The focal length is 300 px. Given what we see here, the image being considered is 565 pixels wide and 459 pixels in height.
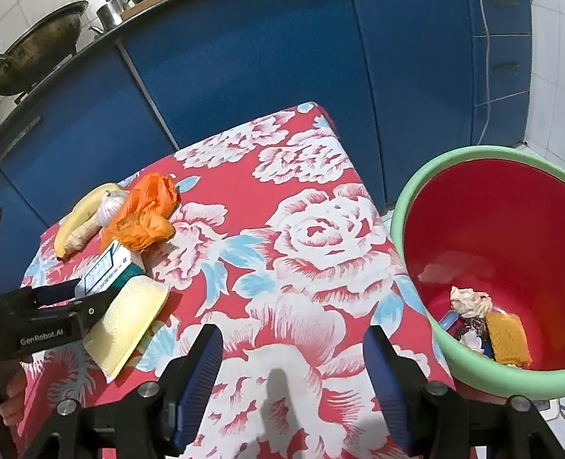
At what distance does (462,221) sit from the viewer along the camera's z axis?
11.89 inches

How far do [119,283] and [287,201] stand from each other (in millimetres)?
165

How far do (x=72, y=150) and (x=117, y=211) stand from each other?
32.2 centimetres

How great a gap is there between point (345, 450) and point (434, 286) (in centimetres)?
31.5

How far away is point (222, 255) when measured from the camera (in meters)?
0.24

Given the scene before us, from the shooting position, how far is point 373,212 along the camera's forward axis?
0.22m

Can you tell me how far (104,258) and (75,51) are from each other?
2.409ft

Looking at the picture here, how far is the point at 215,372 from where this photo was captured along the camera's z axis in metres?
0.10

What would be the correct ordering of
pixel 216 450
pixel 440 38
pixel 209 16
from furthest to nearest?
1. pixel 440 38
2. pixel 209 16
3. pixel 216 450

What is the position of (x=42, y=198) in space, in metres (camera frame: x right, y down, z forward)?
(-0.552, -0.086, 0.522)

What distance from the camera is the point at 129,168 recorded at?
57.8 cm

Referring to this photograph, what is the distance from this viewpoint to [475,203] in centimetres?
28.5

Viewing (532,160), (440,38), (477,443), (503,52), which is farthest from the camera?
(503,52)

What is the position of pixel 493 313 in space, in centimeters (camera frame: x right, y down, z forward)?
(28.9, 11.0, 32.3)

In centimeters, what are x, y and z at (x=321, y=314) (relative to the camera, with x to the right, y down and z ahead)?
(2.4, 5.2, 17.9)

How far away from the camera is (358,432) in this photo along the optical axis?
12.2cm

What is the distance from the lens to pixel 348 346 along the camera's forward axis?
0.16 metres

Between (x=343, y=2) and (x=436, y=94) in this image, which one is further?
(x=436, y=94)

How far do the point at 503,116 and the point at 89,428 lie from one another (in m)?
1.23

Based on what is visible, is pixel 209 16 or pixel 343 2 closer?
pixel 209 16

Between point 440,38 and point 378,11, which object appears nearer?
point 378,11

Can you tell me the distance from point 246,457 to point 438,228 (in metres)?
0.28

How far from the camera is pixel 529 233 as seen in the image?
266 mm
